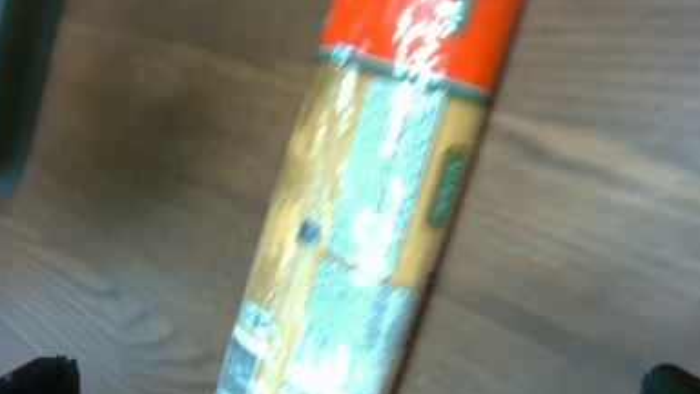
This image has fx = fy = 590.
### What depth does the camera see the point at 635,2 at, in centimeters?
The depth is 21.4 centimeters.

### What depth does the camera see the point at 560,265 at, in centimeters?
The depth is 22.4 centimeters.

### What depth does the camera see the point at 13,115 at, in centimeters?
The depth is 45.0 centimeters.

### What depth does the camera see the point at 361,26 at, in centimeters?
The depth is 24.5 centimeters.

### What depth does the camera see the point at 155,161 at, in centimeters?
The depth is 37.3 centimeters.

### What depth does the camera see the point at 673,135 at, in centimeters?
The depth is 20.4 centimeters.

